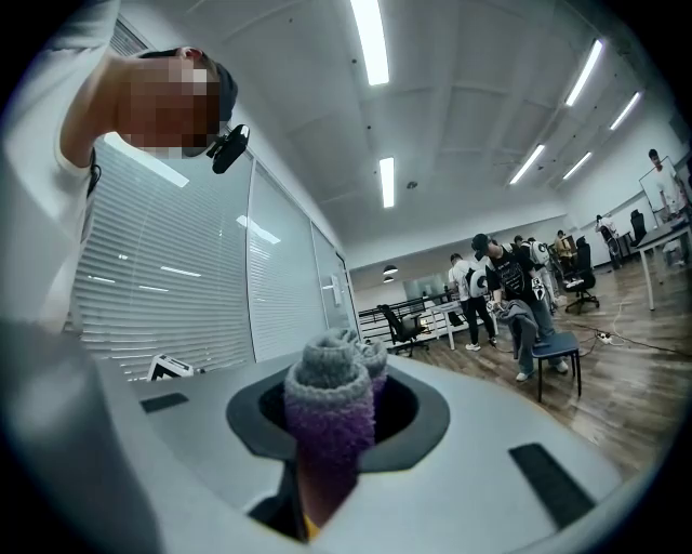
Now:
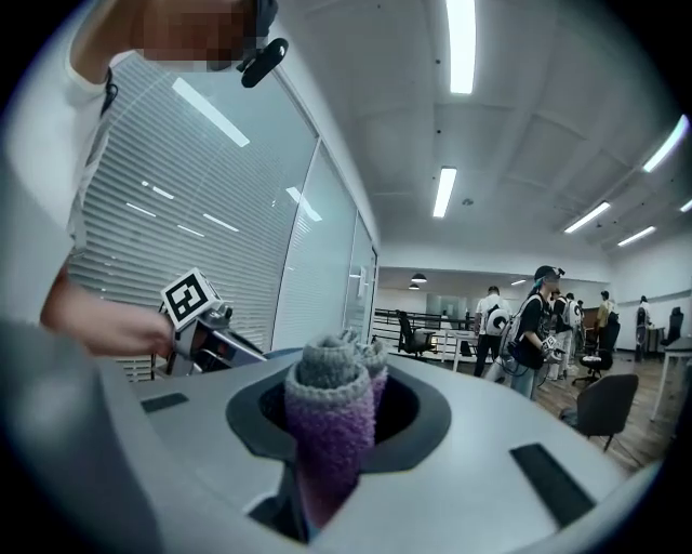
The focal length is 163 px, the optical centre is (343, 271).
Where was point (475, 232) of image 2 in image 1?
[427, 211]
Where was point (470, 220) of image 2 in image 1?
[420, 201]
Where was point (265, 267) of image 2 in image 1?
[229, 302]
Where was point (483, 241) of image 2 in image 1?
[438, 217]
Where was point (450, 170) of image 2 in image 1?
[387, 160]
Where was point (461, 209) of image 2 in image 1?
[407, 193]
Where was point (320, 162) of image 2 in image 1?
[261, 183]
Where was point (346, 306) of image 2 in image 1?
[327, 318]
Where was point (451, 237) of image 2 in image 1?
[407, 222]
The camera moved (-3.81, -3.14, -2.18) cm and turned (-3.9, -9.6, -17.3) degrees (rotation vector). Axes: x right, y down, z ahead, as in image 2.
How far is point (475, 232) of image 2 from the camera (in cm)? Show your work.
In image 1: (427, 211)
Lens distortion: too large to triangulate
Estimated depth ≈ 337.3 cm
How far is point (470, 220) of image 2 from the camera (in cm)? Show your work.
In image 1: (420, 201)
Lens distortion: too large to triangulate
Estimated depth ≈ 345.4 cm
